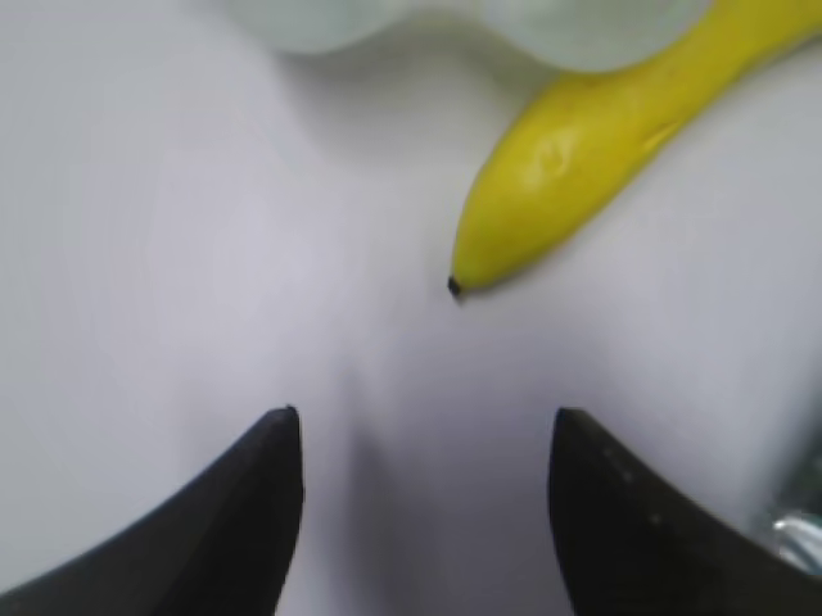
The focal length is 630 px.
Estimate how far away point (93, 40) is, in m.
0.192
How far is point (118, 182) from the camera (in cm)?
18.7
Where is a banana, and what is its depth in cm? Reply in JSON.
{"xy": [592, 131], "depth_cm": 15.4}
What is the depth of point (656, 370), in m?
0.176
